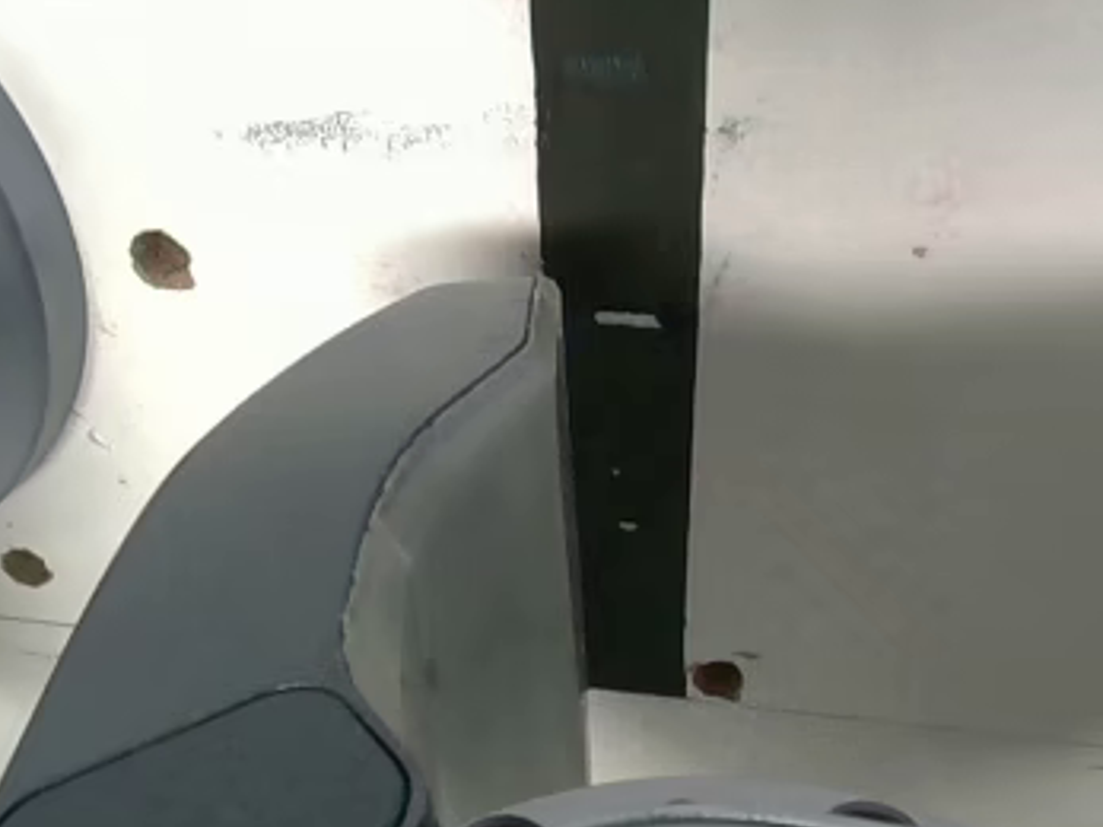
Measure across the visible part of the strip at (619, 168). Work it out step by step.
True span ≈ 1.9 cm
Endpoints: (538, 168), (700, 168)
Span in the image = 700 - 538 = 162 px
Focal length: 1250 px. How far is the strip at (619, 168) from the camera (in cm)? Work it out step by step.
Distance from the camera = focal length · true span / span in the image = 1250 · 1.9 / 162 = 14.7 cm
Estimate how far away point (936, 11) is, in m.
0.132
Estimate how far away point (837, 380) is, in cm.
16.0
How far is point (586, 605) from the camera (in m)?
0.188
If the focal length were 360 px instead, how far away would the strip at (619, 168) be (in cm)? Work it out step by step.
Distance from the camera = focal length · true span / span in the image = 360 · 1.9 / 162 = 4.2 cm
